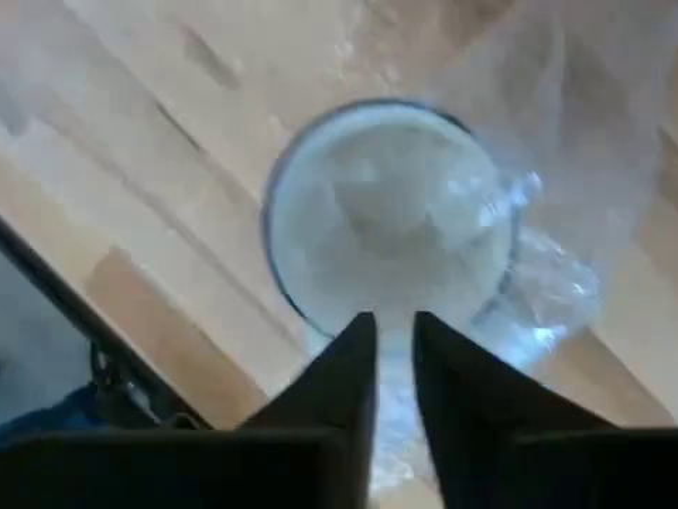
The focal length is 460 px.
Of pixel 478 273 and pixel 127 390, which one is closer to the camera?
pixel 478 273

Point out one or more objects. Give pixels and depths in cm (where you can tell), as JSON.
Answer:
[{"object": "mug", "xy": [386, 225]}, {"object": "bubble wrap", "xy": [391, 371], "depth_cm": 26.6}]

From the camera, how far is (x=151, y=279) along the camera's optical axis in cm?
28.9

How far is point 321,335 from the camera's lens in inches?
10.70

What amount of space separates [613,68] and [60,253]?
33.3 cm

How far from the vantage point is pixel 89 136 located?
0.908 ft

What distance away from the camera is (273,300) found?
27.3 centimetres

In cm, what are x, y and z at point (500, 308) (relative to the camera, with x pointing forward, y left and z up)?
(24.4, -8.7, -2.9)

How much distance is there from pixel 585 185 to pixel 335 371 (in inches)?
7.81

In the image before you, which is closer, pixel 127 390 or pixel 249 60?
pixel 249 60

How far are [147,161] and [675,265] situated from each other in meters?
0.289

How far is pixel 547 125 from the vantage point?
0.717ft

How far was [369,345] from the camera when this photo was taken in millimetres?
85

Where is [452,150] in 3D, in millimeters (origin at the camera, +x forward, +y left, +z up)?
(231, -58, 53)

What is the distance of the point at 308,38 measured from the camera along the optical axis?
9.24 inches

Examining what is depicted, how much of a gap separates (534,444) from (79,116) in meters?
0.303

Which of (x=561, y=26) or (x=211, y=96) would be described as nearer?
(x=561, y=26)

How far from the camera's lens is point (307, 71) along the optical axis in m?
0.239
